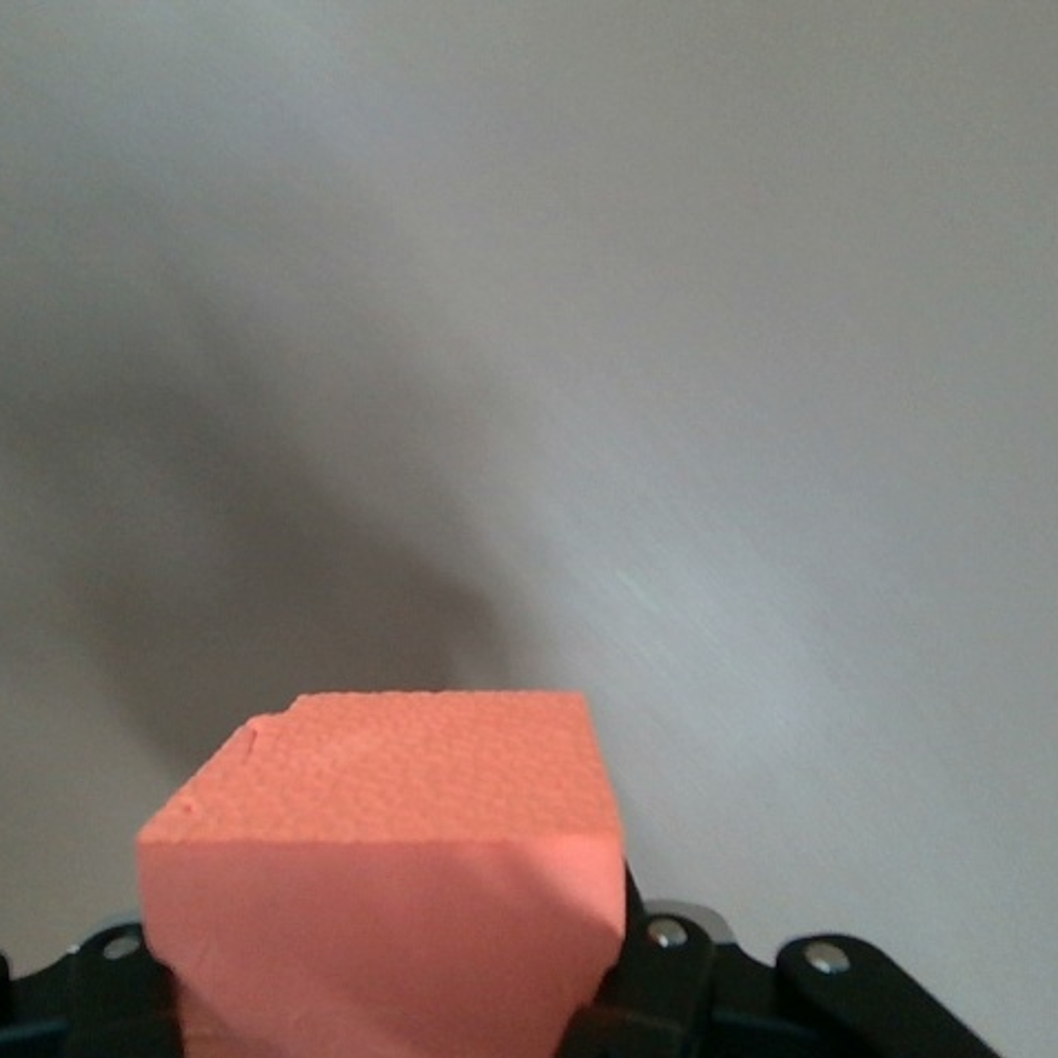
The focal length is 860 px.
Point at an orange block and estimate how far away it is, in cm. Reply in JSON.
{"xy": [382, 881], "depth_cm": 10.1}
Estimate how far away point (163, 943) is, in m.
0.108
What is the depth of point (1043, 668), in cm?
22.0
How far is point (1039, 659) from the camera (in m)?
0.220
